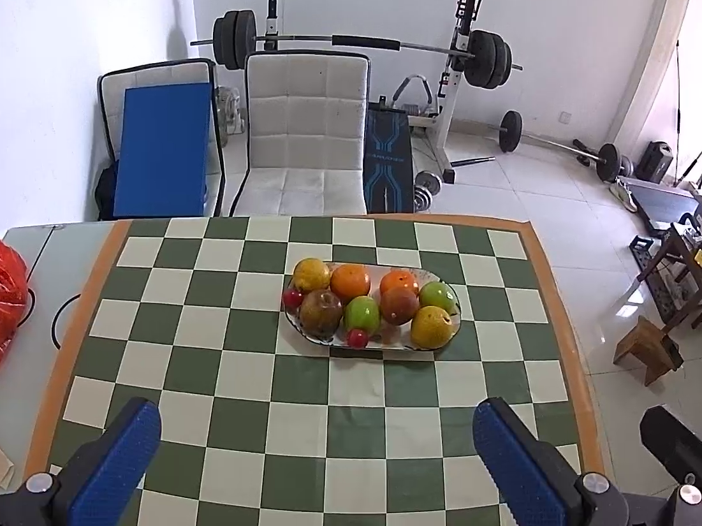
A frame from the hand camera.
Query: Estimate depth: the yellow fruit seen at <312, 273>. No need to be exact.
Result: 58 centimetres from the camera.
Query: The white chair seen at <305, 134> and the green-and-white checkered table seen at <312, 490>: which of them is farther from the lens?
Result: The white chair is farther.
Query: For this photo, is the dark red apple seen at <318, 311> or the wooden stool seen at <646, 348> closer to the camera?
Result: The dark red apple is closer to the camera.
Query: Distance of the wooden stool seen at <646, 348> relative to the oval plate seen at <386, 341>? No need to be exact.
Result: About 148 centimetres, straight-line.
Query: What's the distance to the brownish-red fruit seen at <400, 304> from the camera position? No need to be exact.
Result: Looks like 54 centimetres.
